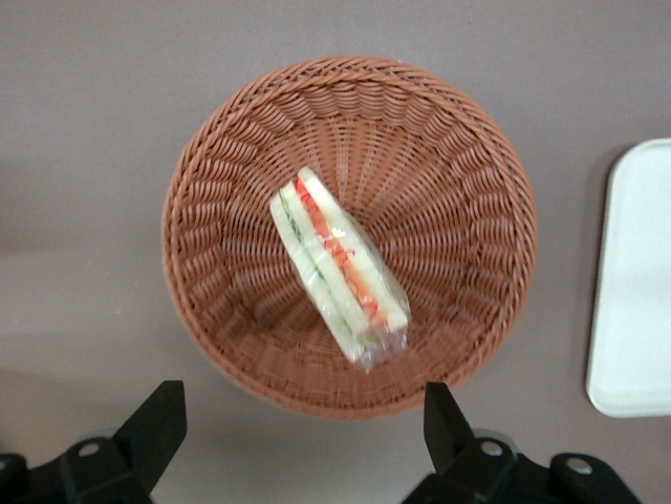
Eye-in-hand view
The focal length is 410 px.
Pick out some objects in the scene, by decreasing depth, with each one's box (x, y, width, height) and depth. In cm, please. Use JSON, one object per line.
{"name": "white plastic tray", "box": [587, 139, 84, 278], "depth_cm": 40.1}
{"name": "brown wicker basket", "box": [163, 57, 373, 361], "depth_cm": 34.4}
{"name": "wrapped sandwich", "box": [270, 168, 140, 203], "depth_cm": 26.2}

